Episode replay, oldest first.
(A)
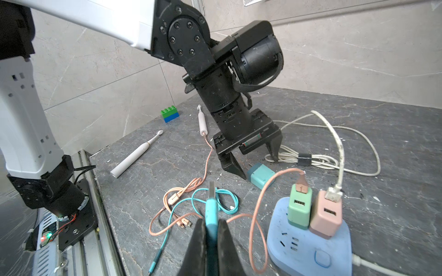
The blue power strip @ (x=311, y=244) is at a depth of 209 millimeters.
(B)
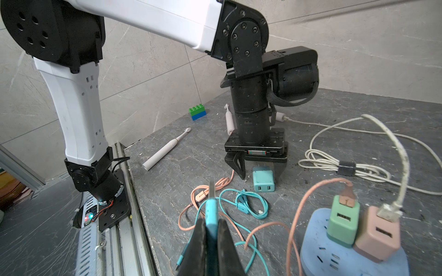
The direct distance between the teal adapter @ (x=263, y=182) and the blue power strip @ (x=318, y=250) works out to 127 millimeters.
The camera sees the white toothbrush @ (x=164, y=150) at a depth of 506 millimeters.
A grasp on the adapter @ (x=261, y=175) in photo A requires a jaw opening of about 41 millimeters.
